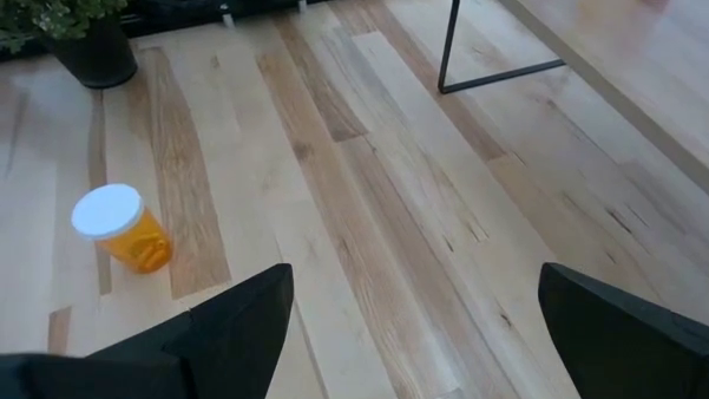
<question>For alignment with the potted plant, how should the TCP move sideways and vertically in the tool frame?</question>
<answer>left 293 mm, up 96 mm</answer>
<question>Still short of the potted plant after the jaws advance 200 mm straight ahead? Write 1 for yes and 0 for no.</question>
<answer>1</answer>
